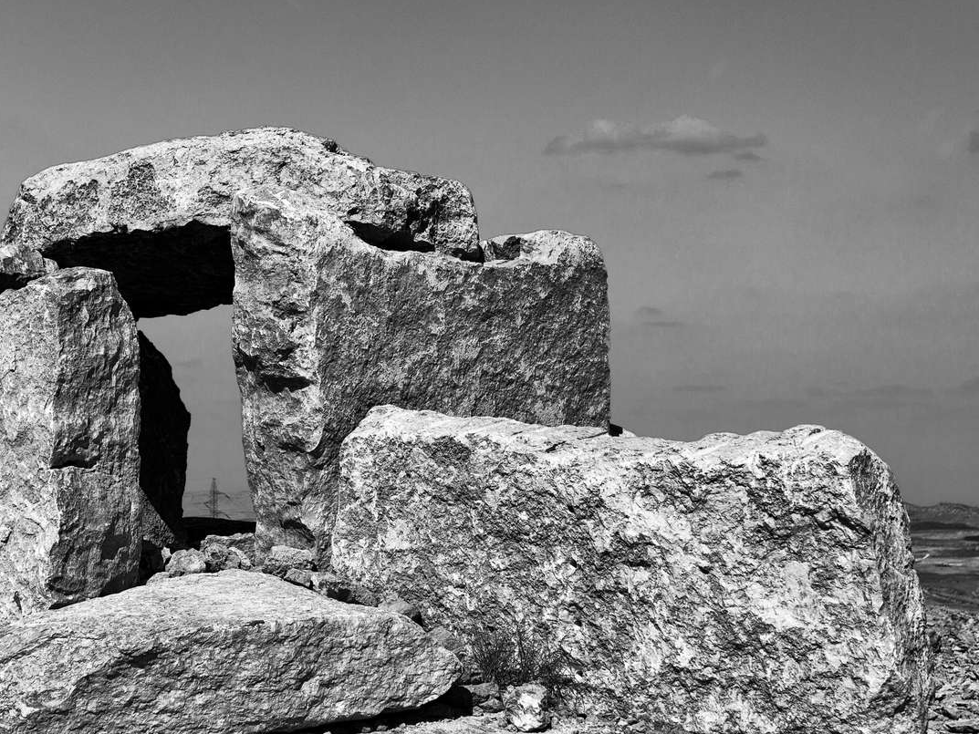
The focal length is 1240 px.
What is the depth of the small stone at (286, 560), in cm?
855.5
